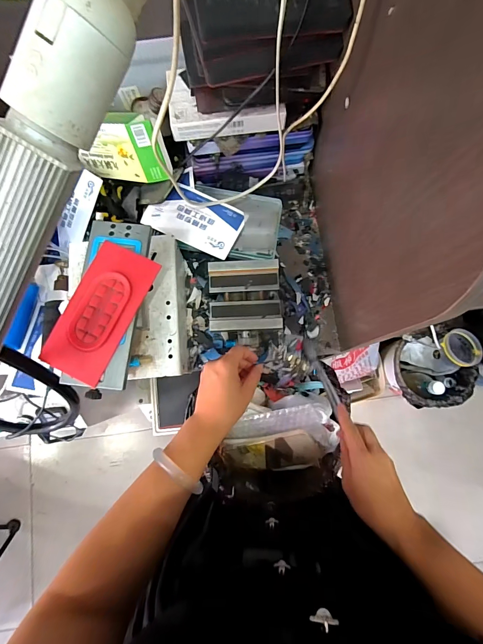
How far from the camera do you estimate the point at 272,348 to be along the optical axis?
50.8cm

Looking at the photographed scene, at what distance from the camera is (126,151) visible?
1.515 ft

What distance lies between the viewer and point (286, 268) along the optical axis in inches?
21.26

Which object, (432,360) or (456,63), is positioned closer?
(456,63)

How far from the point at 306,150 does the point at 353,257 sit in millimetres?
214

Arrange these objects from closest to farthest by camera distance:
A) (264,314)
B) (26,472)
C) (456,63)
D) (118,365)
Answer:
(456,63), (118,365), (264,314), (26,472)

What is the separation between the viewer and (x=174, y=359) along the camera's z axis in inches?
16.91

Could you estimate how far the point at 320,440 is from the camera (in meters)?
0.530

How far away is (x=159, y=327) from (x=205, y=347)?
0.305 feet

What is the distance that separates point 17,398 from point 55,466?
858mm

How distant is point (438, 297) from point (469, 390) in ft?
3.137

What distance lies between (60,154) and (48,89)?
25mm

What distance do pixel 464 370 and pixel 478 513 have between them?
0.624 metres

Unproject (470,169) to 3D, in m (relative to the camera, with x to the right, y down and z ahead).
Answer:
(0.142, -0.095, 0.206)

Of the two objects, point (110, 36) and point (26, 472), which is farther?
point (26, 472)

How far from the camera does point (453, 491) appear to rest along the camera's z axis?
4.178ft

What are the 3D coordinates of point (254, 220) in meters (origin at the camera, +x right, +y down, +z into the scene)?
(0.020, -0.158, 0.516)

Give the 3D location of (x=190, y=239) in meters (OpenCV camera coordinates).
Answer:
(-0.073, -0.118, 0.471)

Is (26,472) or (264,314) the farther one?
(26,472)

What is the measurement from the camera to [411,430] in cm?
135.5

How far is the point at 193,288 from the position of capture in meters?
0.527

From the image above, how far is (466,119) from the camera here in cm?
20.4

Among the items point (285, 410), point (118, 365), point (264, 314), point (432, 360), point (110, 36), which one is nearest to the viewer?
point (110, 36)
